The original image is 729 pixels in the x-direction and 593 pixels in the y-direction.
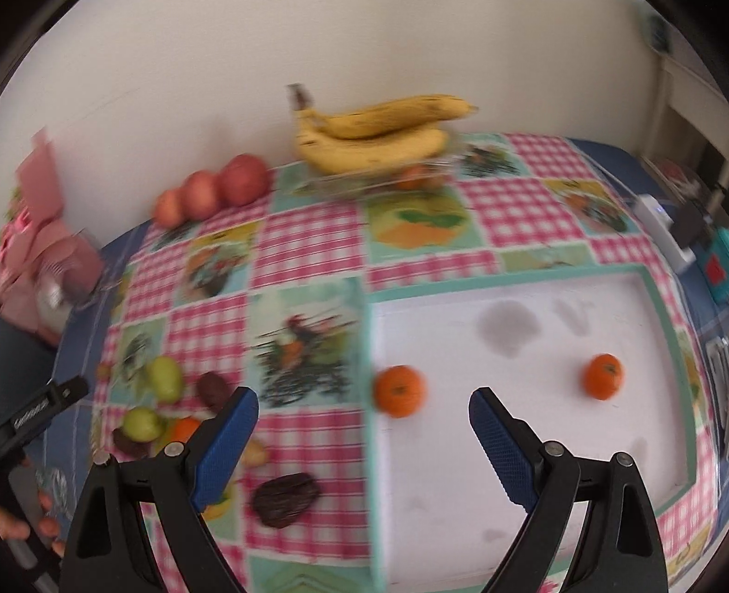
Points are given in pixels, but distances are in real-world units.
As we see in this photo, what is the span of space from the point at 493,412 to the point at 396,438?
4.61 inches

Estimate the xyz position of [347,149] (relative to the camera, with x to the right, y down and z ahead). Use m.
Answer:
(-0.017, -0.154, 0.267)

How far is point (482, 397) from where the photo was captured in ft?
0.312

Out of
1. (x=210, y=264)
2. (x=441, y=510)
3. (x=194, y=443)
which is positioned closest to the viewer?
(x=194, y=443)

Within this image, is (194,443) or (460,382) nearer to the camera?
(194,443)

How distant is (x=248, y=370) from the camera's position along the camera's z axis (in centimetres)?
23.5

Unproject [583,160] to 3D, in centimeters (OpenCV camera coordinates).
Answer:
(35.0, -22.5, 31.4)

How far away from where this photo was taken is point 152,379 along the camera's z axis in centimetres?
20.9

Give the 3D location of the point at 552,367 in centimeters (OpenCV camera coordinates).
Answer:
(15.0, 5.4, 18.4)

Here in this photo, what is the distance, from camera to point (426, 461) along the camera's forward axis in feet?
0.558

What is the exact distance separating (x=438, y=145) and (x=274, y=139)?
0.843 ft

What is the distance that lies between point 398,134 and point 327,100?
14.4cm

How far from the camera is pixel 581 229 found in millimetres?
241

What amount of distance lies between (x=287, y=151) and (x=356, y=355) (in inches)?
13.72

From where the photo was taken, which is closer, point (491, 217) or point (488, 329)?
point (488, 329)

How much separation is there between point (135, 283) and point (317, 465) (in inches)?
15.38

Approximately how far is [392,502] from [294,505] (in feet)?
0.223

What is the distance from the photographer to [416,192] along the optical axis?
31.1 centimetres

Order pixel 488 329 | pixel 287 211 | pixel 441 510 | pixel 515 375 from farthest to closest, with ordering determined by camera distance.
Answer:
1. pixel 287 211
2. pixel 488 329
3. pixel 515 375
4. pixel 441 510

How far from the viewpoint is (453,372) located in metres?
0.200

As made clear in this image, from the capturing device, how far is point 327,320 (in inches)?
9.74

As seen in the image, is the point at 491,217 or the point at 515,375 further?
the point at 491,217

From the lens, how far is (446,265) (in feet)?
0.812
